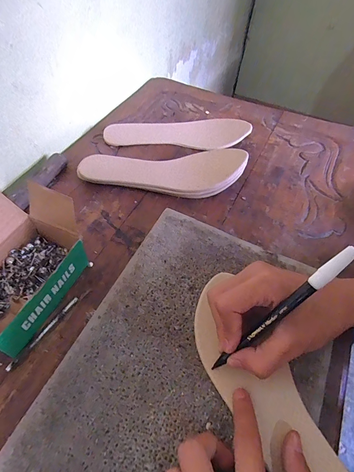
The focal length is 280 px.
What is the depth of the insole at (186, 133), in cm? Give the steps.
Endpoints: (103, 139), (251, 132)
Actual size: about 25.0 cm
Size in pixels = sqrt((251 - 103)^2 + (139 - 132)^2) = 148 px
Depth = focal length * actual size / size in pixels = 280 * 25.0 / 148 = 47.3 cm
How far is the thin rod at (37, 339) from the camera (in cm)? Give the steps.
Endpoints: (78, 298), (6, 372)
Actual size: about 10.2 cm
Size in pixels = sqrt((78 - 6)^2 + (372 - 298)^2) = 103 px
Depth = focal length * actual size / size in pixels = 280 * 10.2 / 103 = 27.7 cm
